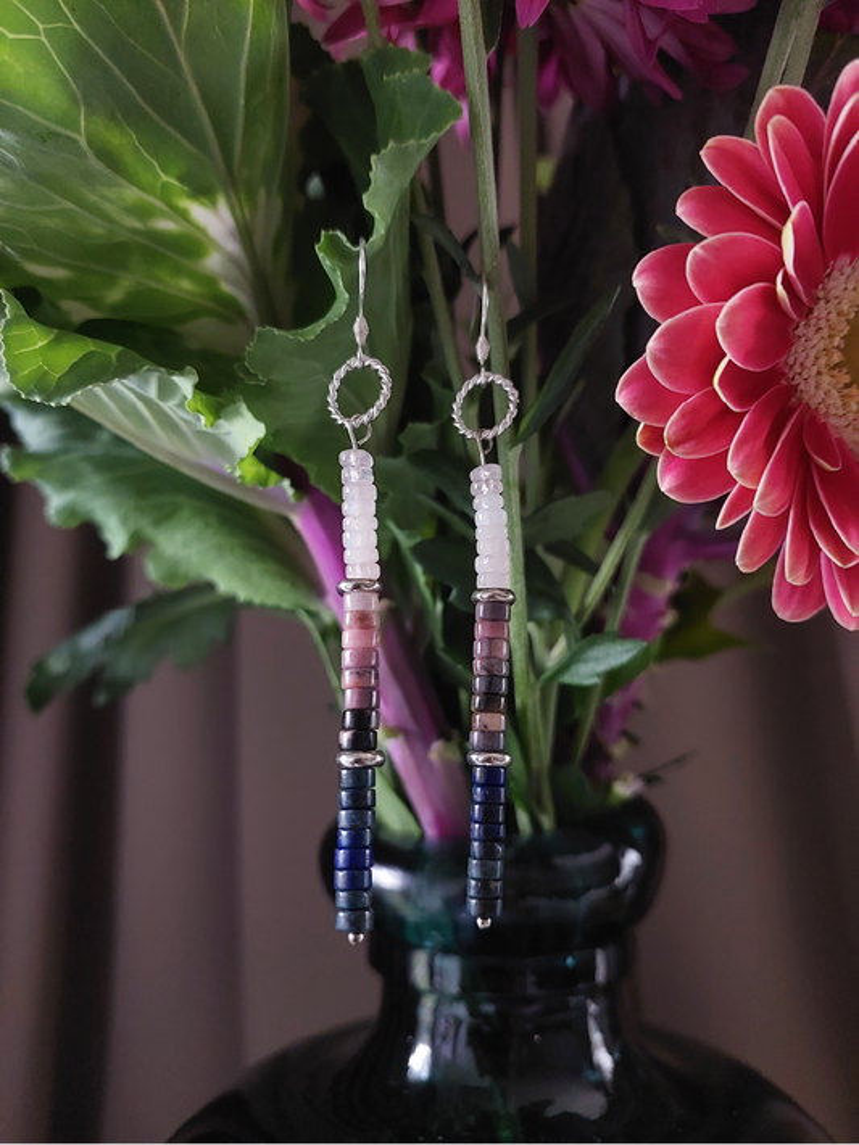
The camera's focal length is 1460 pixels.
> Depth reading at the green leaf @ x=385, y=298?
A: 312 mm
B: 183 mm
B
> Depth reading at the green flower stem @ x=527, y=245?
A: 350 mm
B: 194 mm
B
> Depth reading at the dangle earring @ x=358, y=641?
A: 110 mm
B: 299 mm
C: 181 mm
C
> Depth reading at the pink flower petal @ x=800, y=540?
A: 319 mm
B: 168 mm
B
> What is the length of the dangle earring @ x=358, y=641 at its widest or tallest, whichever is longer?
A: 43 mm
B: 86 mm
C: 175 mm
B
